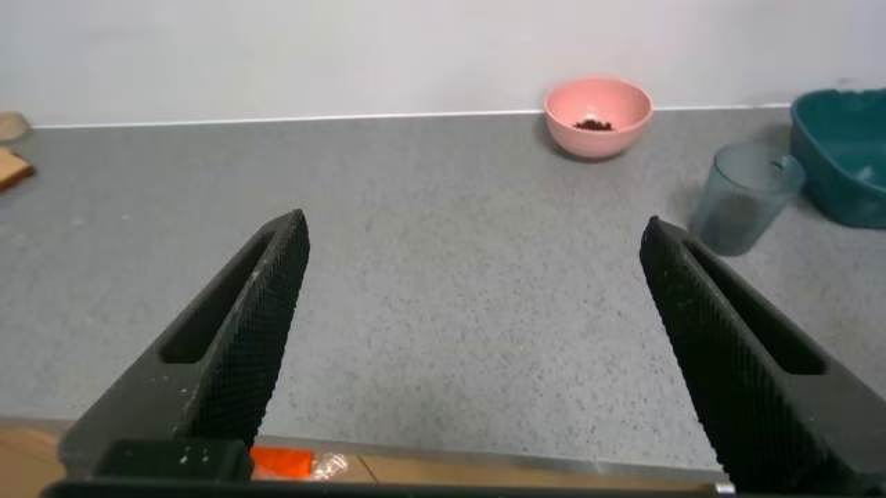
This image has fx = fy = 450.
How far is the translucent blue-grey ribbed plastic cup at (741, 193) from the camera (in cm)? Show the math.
Physical span ≈ 8.3 cm
Endpoints: (712, 169), (772, 220)
Apparent span = √((772 - 712)² + (220 - 169)²) = 79 px
Distance = focal length × physical span / apparent span = 450 × 8.3 / 79 = 47.3 cm
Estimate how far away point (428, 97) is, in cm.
75.9
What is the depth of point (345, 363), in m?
0.48
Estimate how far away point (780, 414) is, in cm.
7.1
